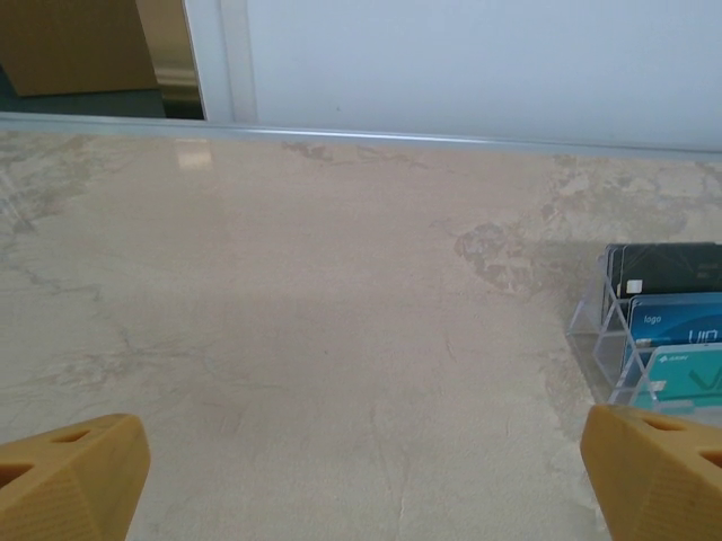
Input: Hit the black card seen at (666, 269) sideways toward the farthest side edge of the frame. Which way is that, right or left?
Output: Left.
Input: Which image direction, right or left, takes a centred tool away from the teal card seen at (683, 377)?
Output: Left.
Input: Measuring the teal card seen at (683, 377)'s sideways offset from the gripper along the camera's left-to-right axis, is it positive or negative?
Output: Positive.
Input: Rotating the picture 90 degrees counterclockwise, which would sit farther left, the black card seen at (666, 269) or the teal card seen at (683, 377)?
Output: The black card.
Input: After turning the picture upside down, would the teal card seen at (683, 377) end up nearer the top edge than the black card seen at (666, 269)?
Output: Yes.
